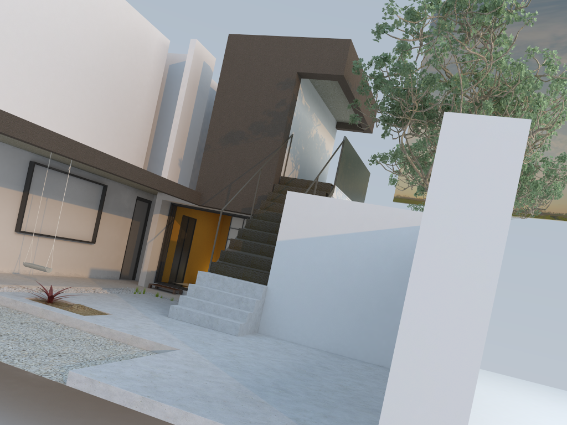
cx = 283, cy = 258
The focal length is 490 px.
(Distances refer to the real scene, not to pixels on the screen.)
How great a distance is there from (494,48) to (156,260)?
808 cm

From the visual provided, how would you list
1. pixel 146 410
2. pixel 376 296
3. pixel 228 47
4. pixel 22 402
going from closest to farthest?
1. pixel 146 410
2. pixel 22 402
3. pixel 376 296
4. pixel 228 47

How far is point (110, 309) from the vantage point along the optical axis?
687 centimetres

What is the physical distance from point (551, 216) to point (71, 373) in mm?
18585

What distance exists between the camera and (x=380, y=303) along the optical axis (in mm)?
6973

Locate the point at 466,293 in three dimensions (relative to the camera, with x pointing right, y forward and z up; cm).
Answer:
(107, 285, -20)

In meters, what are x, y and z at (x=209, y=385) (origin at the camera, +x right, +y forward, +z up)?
(-0.63, 4.13, -1.07)

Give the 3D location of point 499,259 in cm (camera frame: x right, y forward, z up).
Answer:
(124, 280, 0)

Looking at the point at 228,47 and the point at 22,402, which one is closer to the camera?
the point at 22,402

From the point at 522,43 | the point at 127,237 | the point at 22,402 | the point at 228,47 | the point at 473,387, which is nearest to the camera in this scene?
the point at 473,387

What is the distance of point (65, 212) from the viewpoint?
379 inches

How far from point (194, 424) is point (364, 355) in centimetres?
405

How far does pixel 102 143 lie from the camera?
10.2m

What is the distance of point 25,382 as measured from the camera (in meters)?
5.44

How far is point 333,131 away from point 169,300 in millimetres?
6430

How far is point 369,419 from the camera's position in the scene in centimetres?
414

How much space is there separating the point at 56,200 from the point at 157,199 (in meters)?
2.38

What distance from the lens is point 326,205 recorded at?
24.1ft

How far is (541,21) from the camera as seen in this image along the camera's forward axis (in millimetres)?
19212

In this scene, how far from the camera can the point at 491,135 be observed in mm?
2866

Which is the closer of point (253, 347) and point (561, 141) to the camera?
point (253, 347)

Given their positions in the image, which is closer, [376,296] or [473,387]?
[473,387]

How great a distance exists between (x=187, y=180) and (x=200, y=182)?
5.29ft
